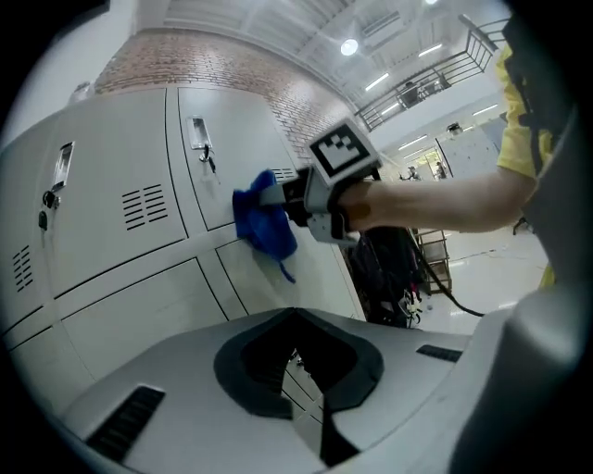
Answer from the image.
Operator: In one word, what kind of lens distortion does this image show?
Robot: Fisheye
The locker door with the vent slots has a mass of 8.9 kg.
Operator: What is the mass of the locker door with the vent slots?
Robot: The locker door has a mass of 8.9 kg.
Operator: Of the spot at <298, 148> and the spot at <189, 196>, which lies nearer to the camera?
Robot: spot at <189, 196>
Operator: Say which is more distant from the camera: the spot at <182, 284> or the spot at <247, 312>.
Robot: spot at <247, 312>
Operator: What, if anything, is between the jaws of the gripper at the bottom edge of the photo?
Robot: Nothing.
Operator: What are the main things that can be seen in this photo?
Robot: There are pale metal lockers with keys, a blue cloth, a person's arm, grippers, a square black-and-white marker, a brick wall, ceiling lights and a railing.
